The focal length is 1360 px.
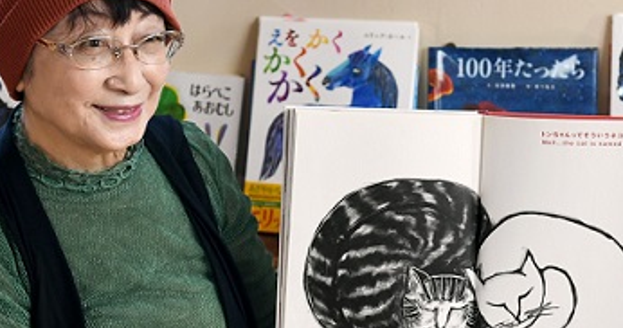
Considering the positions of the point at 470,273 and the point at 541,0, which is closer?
the point at 470,273

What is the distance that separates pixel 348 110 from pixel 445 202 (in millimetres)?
162

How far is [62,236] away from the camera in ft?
4.97

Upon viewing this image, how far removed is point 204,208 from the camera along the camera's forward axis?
163cm

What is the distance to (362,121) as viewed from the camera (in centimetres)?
164

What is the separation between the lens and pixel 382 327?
165 cm

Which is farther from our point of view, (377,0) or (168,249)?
(377,0)

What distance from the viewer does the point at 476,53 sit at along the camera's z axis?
244 cm

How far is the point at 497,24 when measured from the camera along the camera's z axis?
243 centimetres

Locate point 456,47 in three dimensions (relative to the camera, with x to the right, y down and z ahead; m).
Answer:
(0.26, -0.21, 2.45)

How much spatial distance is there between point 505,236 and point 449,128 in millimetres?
146

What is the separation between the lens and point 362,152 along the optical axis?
1.64 metres

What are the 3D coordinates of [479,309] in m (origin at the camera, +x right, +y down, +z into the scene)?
(0.20, 0.18, 1.65)

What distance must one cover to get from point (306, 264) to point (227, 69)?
981 millimetres

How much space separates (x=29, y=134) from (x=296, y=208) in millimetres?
329

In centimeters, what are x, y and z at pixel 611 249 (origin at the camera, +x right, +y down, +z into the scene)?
(36, 10, 164)

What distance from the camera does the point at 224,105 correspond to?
2.54 metres

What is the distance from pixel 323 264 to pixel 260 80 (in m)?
0.91

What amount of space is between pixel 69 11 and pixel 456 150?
0.50 metres

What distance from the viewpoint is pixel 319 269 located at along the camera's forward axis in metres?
1.64

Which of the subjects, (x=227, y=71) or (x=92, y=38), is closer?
(x=92, y=38)
